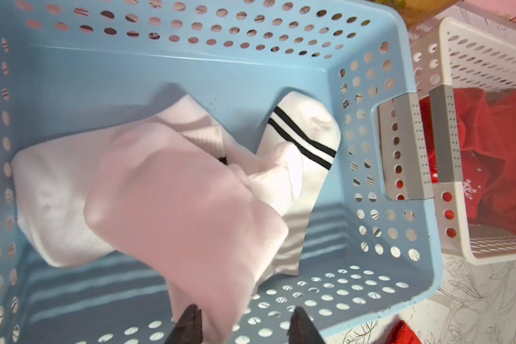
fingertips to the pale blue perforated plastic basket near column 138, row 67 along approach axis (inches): 6.3
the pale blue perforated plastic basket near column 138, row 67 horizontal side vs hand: left
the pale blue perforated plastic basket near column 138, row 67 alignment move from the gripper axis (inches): 3.4 left / 2.6 up
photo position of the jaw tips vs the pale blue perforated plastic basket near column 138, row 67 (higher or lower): lower
